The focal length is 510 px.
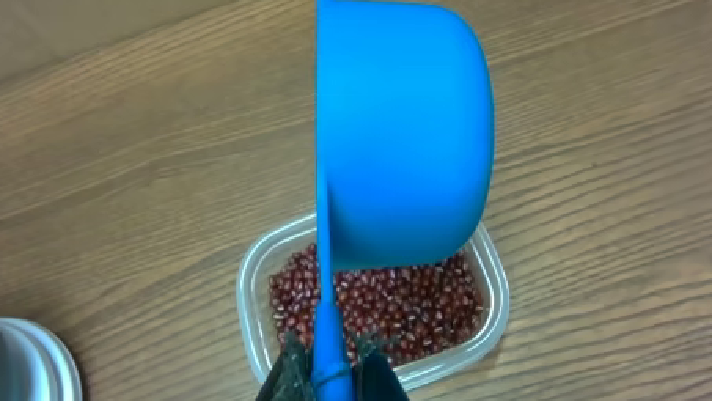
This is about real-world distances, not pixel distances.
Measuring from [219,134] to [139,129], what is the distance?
80 mm

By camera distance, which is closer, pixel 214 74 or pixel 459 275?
pixel 459 275

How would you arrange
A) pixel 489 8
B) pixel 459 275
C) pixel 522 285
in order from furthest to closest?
pixel 489 8 > pixel 522 285 > pixel 459 275

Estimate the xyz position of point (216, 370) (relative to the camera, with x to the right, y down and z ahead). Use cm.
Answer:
(-10.3, 12.5, 37.8)

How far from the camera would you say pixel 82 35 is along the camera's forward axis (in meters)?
0.495

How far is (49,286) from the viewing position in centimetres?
41.7

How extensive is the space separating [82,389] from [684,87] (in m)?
0.534

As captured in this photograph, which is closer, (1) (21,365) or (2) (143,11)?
(1) (21,365)

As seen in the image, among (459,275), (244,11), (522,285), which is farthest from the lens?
(244,11)

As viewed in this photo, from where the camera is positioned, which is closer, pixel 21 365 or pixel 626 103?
pixel 21 365

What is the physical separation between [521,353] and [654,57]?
0.279m

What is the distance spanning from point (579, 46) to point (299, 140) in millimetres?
260

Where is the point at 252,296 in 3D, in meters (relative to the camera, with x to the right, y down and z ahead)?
(-0.065, 0.060, 0.321)

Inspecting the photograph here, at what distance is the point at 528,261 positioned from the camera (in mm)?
381

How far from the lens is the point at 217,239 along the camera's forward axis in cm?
41.6

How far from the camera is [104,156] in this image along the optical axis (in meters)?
0.459

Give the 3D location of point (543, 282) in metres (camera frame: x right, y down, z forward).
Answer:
(0.136, 0.059, 0.374)

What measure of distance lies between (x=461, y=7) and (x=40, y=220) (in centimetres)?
43.0

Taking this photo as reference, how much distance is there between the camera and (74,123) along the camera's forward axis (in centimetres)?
47.8

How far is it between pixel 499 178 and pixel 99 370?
1.125ft

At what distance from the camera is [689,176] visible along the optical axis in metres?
0.391

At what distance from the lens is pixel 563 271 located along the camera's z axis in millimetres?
376

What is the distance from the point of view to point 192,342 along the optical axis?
0.387 metres
